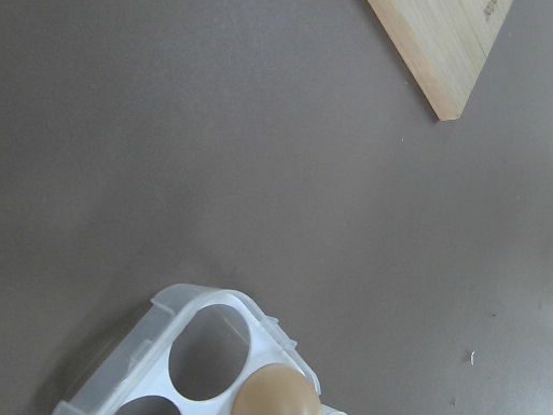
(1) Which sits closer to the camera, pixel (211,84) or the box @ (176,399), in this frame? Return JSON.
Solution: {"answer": "box @ (176,399)"}
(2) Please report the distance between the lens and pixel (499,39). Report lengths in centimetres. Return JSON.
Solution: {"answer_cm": 44.2}
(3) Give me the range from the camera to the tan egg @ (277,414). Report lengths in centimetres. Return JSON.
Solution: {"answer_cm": 20.8}
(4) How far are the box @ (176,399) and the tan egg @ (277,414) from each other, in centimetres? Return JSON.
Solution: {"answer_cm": 4.2}
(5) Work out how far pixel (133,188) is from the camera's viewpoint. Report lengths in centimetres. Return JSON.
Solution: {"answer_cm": 22.3}
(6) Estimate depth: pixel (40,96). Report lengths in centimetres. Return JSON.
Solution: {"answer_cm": 19.8}
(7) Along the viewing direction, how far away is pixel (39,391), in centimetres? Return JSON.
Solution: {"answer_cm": 19.6}
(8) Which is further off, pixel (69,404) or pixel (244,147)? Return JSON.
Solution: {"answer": "pixel (244,147)"}
